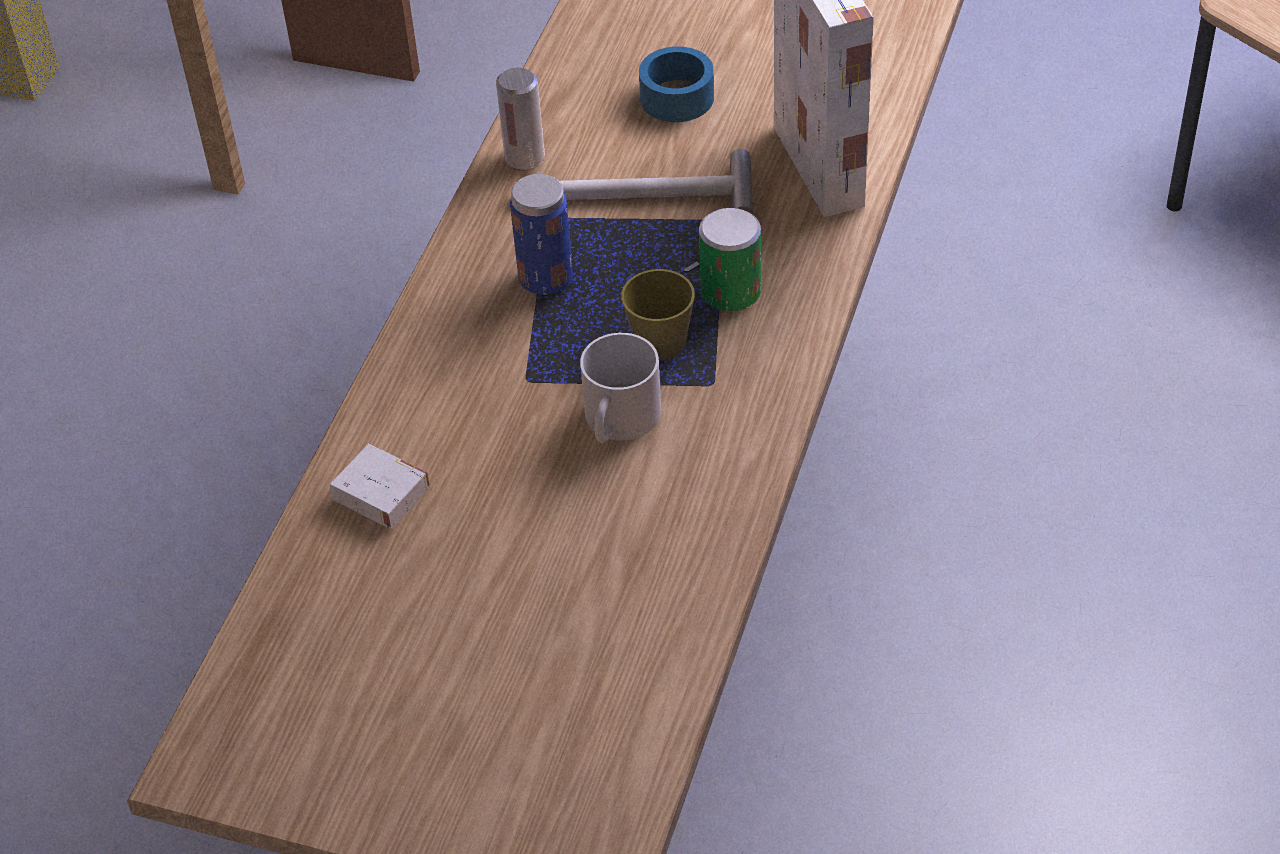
The depth of the box at (379, 486) is 8.2 feet.
The camera's distance to the jar at (541, 234) comes out to 8.7 feet.
The cup at (659, 309) has a depth from the camera of 8.8 feet.
The distance between the lens and the point at (454, 177) is 13.7 feet.
The range from the camera to the point at (678, 97) is 9.6 feet.
